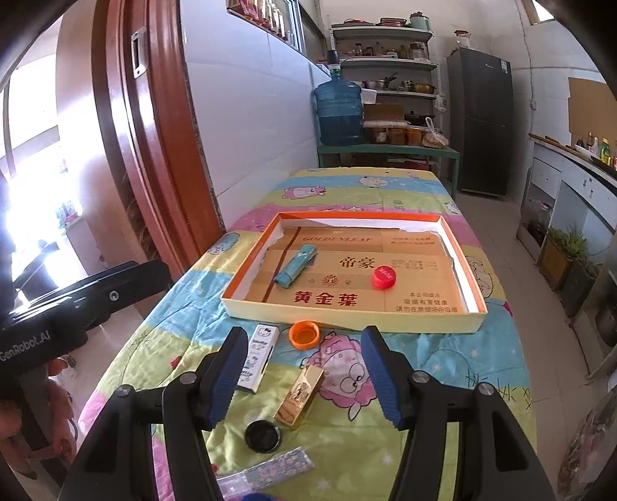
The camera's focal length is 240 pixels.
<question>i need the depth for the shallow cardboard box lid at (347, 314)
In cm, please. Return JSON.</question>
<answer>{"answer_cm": 22.8}</answer>
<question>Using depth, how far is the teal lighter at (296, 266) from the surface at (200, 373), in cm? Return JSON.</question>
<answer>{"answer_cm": 24.6}</answer>
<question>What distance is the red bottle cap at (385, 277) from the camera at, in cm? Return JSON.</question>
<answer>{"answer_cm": 28.2}</answer>
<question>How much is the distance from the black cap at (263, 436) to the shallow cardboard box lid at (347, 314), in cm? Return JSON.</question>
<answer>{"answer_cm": 13.9}</answer>
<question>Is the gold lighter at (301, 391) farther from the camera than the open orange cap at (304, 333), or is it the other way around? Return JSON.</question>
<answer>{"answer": "open orange cap"}</answer>
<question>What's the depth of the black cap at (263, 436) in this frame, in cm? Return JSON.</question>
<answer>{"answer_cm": 15.7}</answer>
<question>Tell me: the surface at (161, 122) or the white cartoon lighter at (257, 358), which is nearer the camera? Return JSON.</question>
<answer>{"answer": "white cartoon lighter at (257, 358)"}</answer>
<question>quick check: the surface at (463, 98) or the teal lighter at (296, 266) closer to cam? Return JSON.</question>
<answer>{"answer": "teal lighter at (296, 266)"}</answer>
